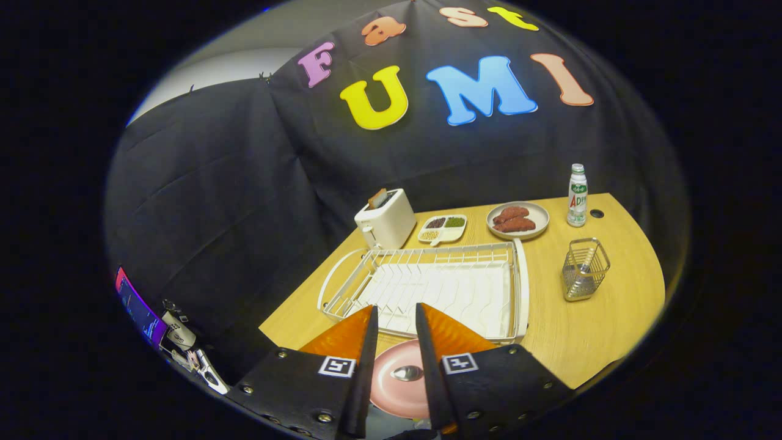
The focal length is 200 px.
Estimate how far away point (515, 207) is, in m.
0.623
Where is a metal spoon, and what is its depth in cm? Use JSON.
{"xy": [408, 373], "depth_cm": 22.6}
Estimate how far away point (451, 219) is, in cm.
72.4
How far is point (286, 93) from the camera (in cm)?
71.5
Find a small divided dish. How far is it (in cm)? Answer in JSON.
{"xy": [446, 233], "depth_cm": 65.0}
